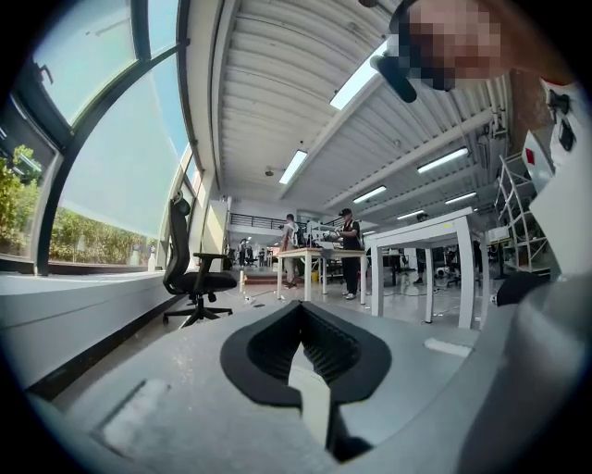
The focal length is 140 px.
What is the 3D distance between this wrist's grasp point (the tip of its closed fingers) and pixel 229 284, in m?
1.034

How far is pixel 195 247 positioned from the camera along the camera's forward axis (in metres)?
2.339

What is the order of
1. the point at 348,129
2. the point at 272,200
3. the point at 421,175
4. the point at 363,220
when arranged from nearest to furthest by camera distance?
1. the point at 348,129
2. the point at 421,175
3. the point at 272,200
4. the point at 363,220

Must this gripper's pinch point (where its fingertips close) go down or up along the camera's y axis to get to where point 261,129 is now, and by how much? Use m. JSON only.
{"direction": "up", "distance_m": 1.889}

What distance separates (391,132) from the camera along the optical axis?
6.434ft

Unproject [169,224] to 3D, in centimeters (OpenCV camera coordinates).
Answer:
(-90.6, -5.8, 78.5)

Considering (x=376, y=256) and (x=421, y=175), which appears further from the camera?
(x=421, y=175)

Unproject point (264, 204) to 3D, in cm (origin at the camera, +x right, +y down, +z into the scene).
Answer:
(-117.5, -99.1, 471.1)

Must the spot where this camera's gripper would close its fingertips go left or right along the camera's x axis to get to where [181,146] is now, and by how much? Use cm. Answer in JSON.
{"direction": "left", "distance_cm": 180.3}

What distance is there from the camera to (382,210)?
491.5cm

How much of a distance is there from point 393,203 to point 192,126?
18.790ft

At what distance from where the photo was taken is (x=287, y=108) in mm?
1734

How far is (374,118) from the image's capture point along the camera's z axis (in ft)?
5.727

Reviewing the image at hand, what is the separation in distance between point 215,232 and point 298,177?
247.1 cm

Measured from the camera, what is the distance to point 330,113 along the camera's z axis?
5.874ft

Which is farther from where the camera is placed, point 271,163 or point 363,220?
point 363,220

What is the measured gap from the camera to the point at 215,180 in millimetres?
3144

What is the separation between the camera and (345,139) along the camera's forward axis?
229.5 centimetres

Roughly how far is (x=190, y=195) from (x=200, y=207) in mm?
332

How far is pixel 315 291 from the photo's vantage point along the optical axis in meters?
2.716

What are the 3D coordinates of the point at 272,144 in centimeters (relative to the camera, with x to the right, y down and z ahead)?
(-51.0, -174.8, 249.7)

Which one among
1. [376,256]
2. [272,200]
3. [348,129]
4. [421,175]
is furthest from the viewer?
[272,200]

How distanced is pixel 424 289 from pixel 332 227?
3.315 metres

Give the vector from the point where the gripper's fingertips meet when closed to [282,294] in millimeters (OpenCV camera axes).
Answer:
(-279, 1033, 2209)

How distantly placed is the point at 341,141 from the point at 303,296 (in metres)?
2.931

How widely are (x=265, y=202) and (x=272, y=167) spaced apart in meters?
1.571
